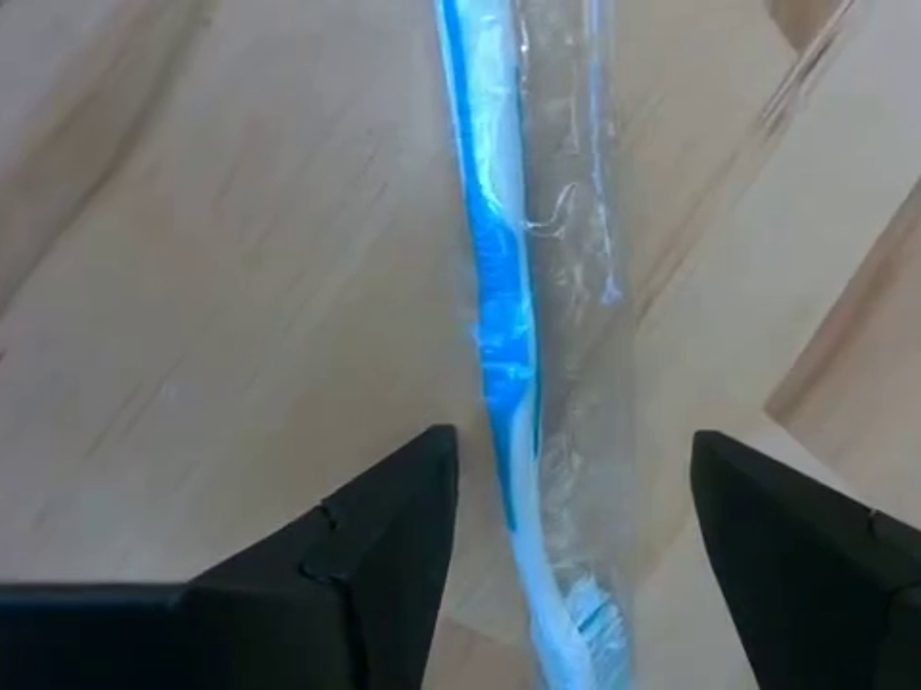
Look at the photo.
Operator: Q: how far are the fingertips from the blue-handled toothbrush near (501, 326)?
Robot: about 0.031 m
